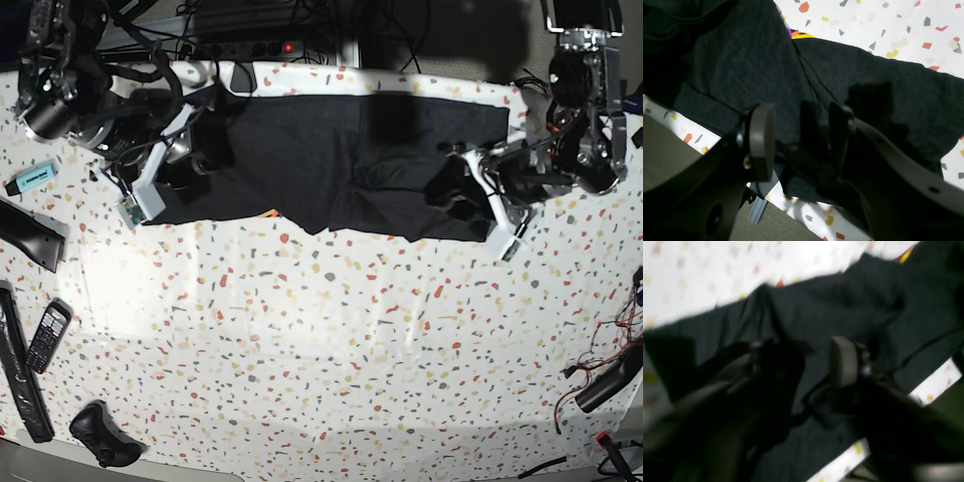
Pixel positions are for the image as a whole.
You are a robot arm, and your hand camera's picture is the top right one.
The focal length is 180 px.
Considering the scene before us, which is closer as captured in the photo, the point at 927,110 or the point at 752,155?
the point at 752,155

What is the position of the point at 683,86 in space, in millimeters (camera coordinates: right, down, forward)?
(-167, -48, 252)

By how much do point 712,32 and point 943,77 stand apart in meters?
0.295

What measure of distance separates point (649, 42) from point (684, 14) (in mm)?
64

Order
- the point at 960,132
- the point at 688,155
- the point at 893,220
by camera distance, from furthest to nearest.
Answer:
the point at 688,155, the point at 960,132, the point at 893,220

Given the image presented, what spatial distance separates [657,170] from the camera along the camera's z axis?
43.91 inches

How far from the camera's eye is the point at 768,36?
0.774 feet

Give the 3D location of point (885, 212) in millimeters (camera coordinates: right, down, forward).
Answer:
(29, 32, 64)

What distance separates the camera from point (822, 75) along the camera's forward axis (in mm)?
226

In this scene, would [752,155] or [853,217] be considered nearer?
[752,155]

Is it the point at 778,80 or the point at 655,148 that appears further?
the point at 655,148

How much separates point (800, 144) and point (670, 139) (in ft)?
4.032

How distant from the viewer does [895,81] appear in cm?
20.8

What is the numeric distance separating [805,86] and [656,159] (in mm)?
1323

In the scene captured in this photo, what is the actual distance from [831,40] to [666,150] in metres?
1.291

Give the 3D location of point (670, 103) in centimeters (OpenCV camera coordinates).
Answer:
(-18.5, -2.3, 25.0)

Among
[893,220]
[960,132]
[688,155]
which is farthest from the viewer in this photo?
[688,155]

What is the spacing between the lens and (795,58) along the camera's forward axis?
22.7 cm

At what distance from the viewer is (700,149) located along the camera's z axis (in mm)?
249

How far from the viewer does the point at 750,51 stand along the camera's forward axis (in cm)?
23.9

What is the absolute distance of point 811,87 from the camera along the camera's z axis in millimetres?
224

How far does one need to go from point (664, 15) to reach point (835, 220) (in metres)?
0.355

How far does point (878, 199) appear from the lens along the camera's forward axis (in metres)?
0.067
